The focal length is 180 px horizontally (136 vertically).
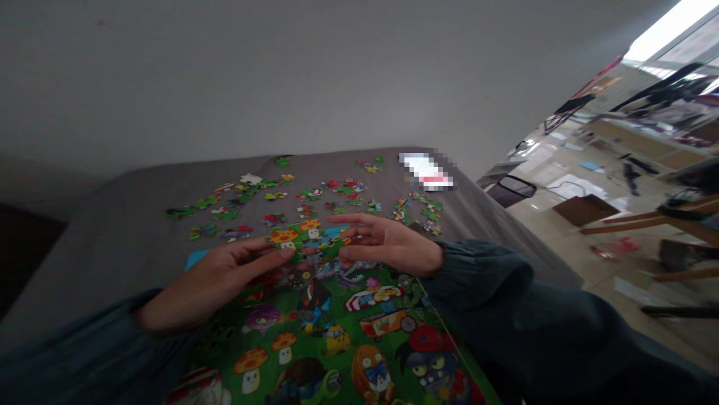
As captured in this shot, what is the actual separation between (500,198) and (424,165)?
3.734ft

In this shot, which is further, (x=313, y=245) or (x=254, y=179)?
(x=254, y=179)

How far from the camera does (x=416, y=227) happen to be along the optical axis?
321mm

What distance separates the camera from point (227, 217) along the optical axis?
0.28 metres

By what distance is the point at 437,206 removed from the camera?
0.36 metres

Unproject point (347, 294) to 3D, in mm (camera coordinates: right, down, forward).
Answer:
(-22, 154, 229)

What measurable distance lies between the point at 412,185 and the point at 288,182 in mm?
259

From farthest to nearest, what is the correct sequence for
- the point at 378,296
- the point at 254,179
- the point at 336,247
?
the point at 254,179 > the point at 378,296 > the point at 336,247

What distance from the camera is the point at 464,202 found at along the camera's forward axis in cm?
37.8

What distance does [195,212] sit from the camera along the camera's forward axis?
0.29 metres

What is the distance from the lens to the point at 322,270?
24.6 cm

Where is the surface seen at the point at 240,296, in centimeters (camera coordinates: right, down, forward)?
(-14.8, 14.7, 21.5)

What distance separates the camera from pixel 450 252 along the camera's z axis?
185mm

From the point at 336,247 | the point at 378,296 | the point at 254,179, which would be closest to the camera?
the point at 336,247

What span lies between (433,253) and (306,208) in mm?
228

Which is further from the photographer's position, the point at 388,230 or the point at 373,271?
the point at 373,271

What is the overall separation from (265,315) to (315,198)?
226 mm

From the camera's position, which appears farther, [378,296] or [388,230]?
[378,296]

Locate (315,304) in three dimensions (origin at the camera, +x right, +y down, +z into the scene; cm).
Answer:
(-6.0, 16.1, 21.7)

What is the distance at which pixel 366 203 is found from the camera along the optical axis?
13.61 inches

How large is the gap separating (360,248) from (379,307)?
0.12 metres

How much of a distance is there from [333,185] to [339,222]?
16.4 cm

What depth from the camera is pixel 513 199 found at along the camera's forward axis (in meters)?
1.19
